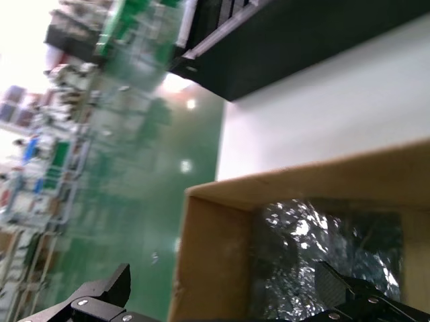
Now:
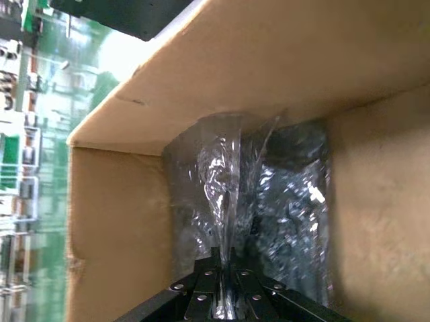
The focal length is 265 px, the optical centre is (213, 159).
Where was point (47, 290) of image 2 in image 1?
[58, 294]
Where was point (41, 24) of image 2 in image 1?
[112, 51]
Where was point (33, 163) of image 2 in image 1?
[75, 169]
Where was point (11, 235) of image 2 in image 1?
[41, 234]
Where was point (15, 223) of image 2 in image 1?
[47, 223]
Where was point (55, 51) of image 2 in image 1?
[119, 75]
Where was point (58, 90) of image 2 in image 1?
[113, 108]
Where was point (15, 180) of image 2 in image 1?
[56, 182]
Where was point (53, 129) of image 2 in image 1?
[100, 142]
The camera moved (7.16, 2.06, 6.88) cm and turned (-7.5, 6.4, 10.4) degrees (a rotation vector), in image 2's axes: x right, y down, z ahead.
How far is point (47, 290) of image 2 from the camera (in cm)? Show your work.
Match in image 1: (58, 294)
Lens distortion: small
Corrected for the turn = (58, 294) rotated by (7.5, -6.4, -10.4) degrees = (52, 288)
Shift in x = 52 - 47 = 5 px, too small to triangulate
Depth ~ 401.6 cm
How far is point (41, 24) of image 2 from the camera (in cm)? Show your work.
Match in image 1: (112, 51)
Lens distortion: small
Corrected for the turn = (112, 51) rotated by (7.5, -6.4, -10.4) degrees = (45, 26)
Shift in x = 45 - 41 = 4 px, too small to triangulate
Depth ~ 609.3 cm
